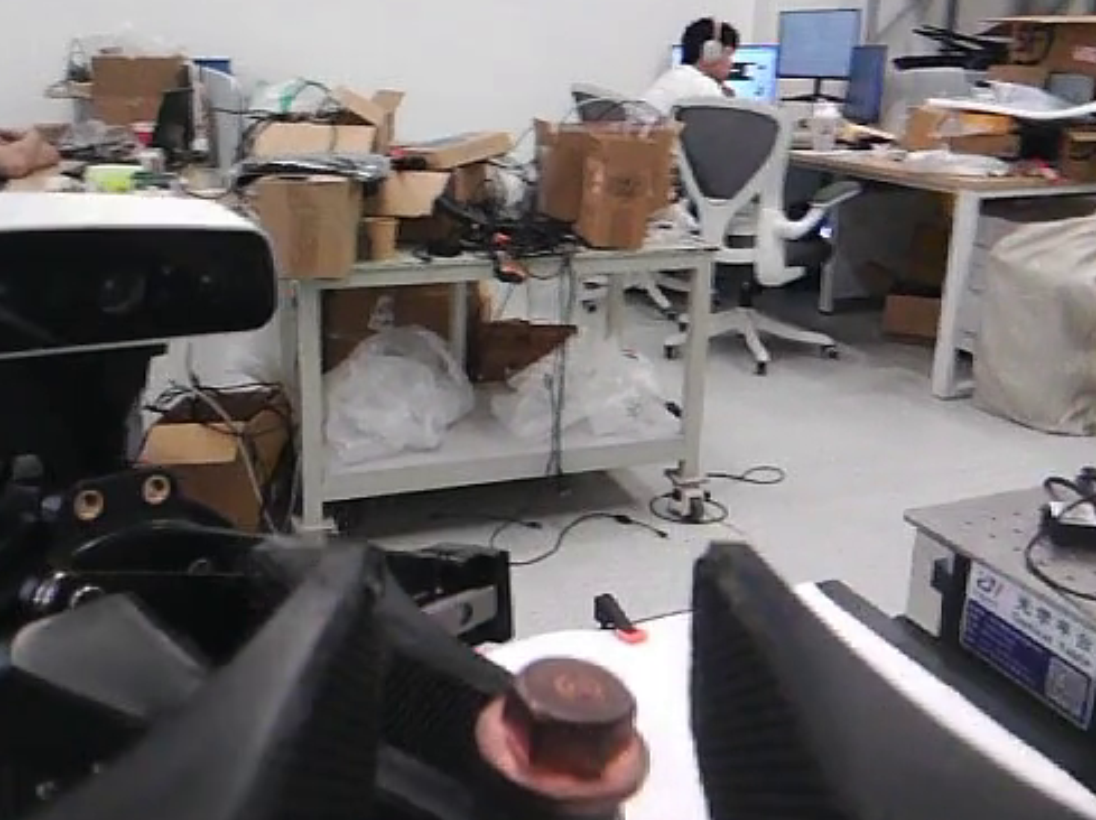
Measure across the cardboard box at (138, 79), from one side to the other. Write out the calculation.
Real size ≈ 20.0 cm
Edges: (138, 57), (138, 119)
Size in pixels = 119 − 57 = 62 px
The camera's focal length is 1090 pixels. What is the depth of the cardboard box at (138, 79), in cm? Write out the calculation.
Depth = focal length × real size ÷ size in pixels = 1090 × 20.0 ÷ 62 = 351.6 cm
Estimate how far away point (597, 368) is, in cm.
292.2
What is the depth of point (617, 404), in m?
2.78
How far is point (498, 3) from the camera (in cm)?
425.4
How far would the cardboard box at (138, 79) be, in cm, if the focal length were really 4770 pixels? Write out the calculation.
Depth = focal length × real size ÷ size in pixels = 4770 × 20.0 ÷ 62 = 1538.7 cm
